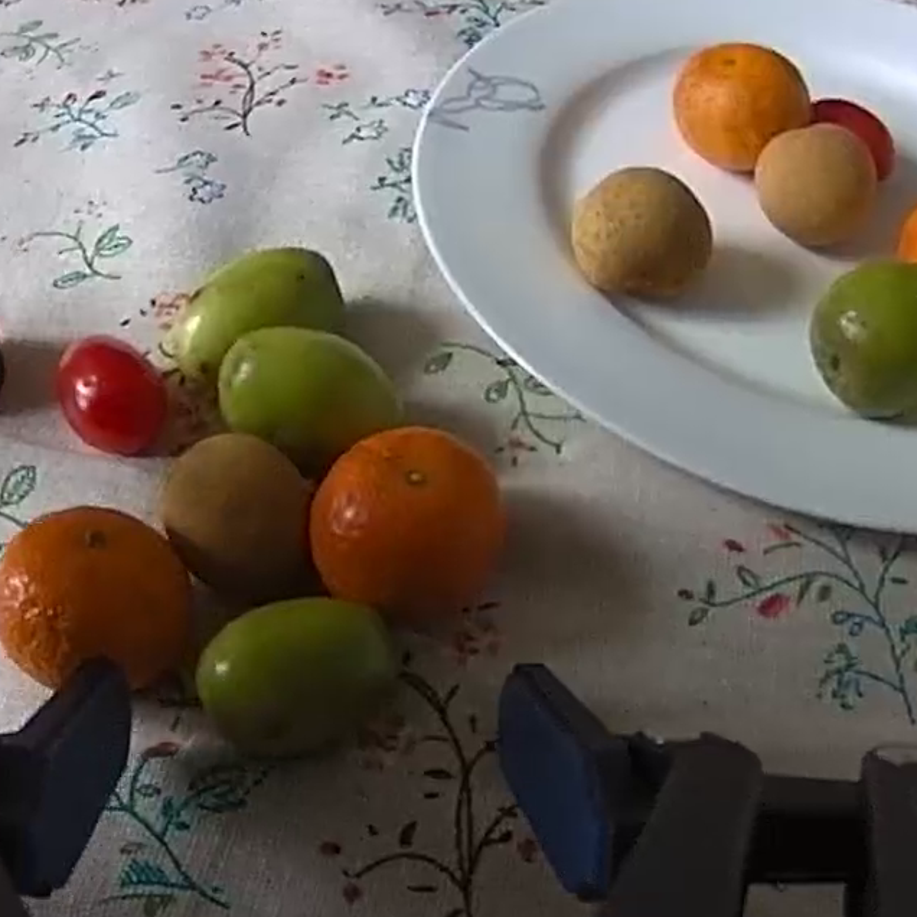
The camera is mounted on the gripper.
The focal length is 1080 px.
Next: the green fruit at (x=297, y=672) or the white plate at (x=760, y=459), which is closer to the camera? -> The green fruit.
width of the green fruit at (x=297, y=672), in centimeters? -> Approximately 3.1 cm.
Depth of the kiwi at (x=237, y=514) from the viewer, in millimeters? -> Approximately 178 mm.
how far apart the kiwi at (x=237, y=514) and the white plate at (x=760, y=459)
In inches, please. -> Approximately 3.7 in.
